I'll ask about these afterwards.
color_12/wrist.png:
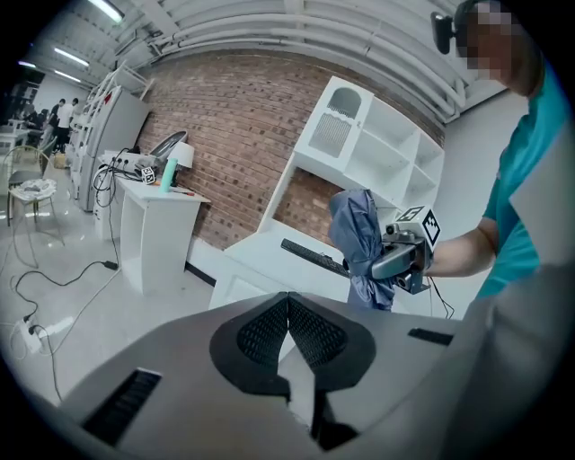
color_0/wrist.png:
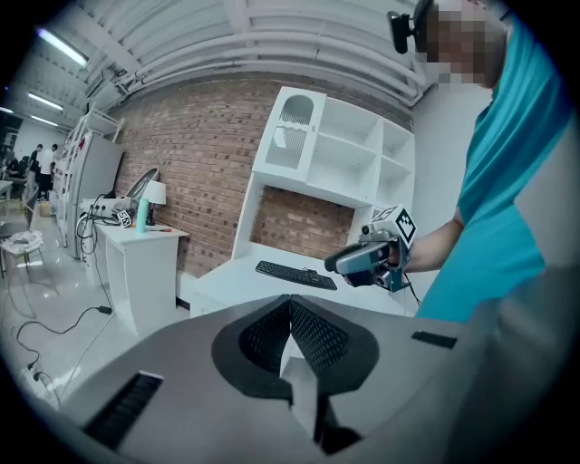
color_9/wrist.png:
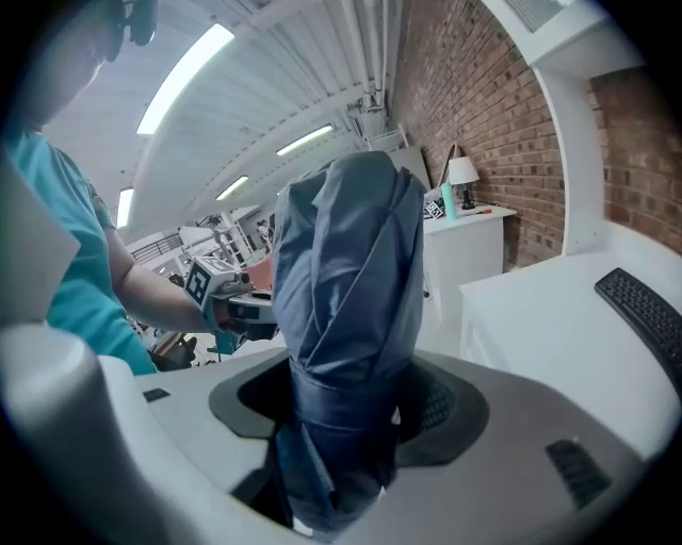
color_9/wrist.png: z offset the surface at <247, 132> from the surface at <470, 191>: 92.1cm
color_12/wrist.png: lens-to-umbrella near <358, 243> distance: 18.1cm
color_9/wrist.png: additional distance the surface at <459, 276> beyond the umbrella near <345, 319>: 80.1cm
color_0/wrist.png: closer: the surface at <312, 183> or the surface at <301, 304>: the surface at <301, 304>
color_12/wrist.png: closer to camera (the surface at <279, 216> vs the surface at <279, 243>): the surface at <279, 243>
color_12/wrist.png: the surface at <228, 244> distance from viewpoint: 111.3cm
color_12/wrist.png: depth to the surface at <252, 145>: 97.5cm
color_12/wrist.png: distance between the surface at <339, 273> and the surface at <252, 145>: 111.2cm
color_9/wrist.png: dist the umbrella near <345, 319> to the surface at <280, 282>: 4.6cm
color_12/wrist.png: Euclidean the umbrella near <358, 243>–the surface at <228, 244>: 111.9cm
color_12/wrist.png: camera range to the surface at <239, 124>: 95.3cm
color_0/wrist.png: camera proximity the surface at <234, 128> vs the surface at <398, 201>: the surface at <398, 201>
